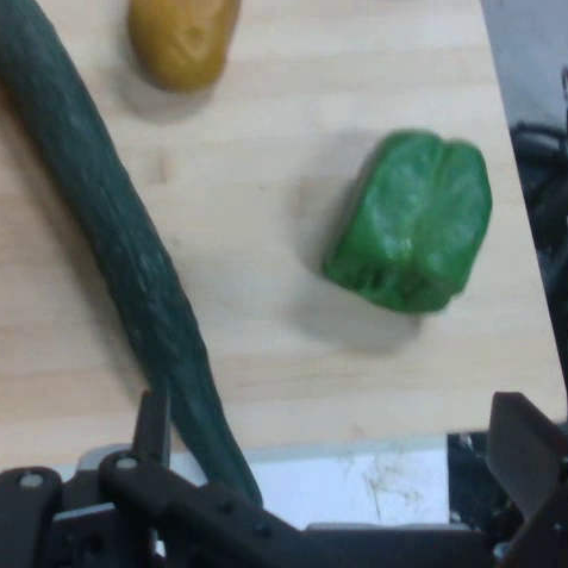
Not the length, the width: how wide is the green bell pepper @ <404, 253>? Use cm. Round it. Return JSON. Answer: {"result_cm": 6}
What is the length of the green bell pepper @ <404, 253> at its widest or tallest, whichever is longer? Use cm. Round it. Return JSON. Answer: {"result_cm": 9}
Depth estimate for the yellow-brown potato @ <179, 32>, please. Use cm. Round it. Return JSON. Answer: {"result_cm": 36}
